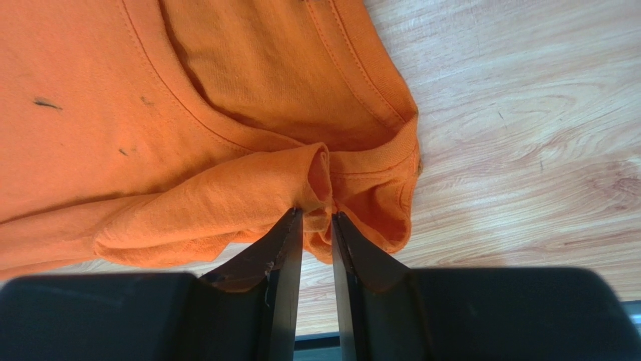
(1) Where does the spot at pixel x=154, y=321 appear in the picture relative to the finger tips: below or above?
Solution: Below.
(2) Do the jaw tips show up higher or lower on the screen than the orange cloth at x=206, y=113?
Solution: Lower.
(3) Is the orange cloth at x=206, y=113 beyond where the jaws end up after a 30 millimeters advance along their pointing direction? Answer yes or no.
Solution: Yes.
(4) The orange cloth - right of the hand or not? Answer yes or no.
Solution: No.
